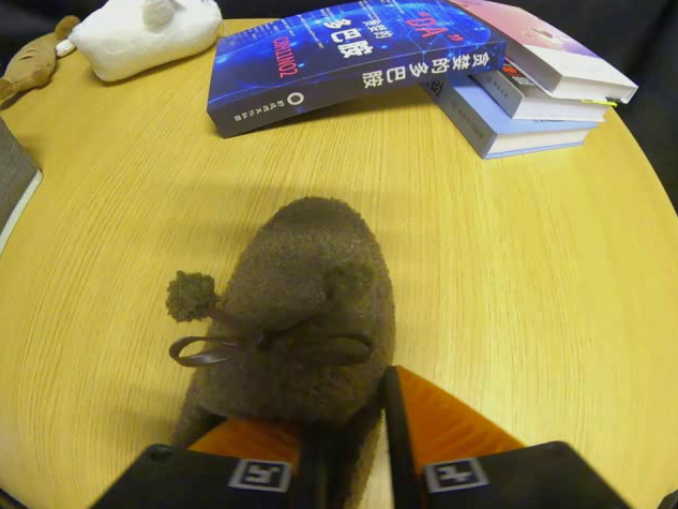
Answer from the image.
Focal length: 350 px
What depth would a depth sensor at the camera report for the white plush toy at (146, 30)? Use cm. Approximately 26.9 centimeters
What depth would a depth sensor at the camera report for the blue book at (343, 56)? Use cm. Approximately 25.2 centimeters
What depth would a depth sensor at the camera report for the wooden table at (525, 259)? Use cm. Approximately 23.1 centimeters
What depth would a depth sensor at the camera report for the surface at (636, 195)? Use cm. Approximately 27.4 centimeters
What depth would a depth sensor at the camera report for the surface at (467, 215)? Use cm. Approximately 25.0 centimeters
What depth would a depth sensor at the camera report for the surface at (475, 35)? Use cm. Approximately 24.0 centimeters
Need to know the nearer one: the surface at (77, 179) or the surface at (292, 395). The surface at (292, 395)
